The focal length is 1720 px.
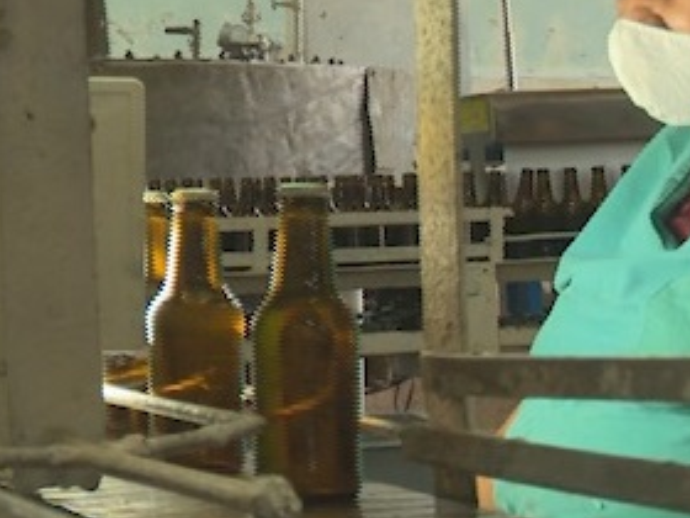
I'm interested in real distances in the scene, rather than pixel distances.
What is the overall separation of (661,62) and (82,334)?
638 millimetres

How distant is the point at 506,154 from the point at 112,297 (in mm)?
3058

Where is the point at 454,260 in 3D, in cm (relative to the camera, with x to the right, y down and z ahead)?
(8, 0, 128)

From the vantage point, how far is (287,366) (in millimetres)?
1312

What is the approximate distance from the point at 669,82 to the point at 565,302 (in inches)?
8.0

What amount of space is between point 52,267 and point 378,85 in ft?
12.4

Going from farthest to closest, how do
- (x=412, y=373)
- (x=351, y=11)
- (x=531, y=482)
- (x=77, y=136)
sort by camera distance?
1. (x=351, y=11)
2. (x=412, y=373)
3. (x=531, y=482)
4. (x=77, y=136)

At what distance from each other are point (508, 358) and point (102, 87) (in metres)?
0.36

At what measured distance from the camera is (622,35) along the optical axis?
1.43 m

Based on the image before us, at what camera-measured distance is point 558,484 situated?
112 centimetres

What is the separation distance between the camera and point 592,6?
680 centimetres

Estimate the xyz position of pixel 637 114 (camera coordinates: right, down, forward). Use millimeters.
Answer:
(737, -364, 4314)

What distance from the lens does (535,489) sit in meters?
1.24

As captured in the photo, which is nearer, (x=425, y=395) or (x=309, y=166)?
(x=425, y=395)

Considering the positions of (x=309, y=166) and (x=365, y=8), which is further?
(x=365, y=8)

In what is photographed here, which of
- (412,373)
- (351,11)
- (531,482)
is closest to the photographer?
(531,482)

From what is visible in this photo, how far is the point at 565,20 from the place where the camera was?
22.2ft

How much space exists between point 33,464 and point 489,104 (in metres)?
3.21

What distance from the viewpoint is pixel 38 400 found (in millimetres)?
938

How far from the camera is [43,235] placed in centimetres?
93

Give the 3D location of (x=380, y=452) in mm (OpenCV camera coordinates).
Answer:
(35, 190, 1694)

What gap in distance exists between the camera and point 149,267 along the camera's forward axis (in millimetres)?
1573

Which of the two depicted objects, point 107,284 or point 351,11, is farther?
point 351,11
